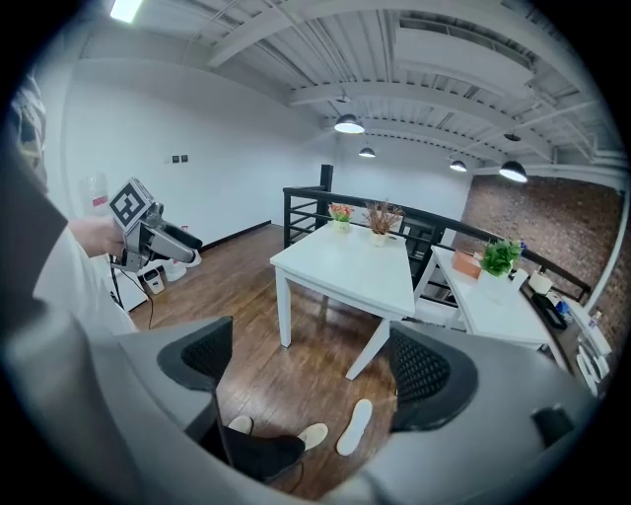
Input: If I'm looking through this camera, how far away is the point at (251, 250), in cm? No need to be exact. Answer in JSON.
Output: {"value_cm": 232}
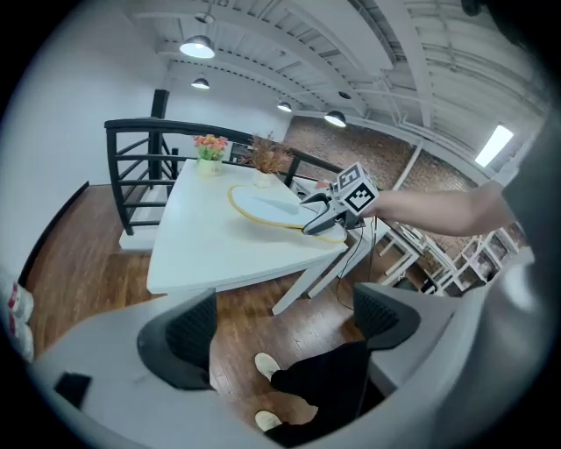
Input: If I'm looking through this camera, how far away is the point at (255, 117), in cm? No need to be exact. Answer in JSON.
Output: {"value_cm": 449}
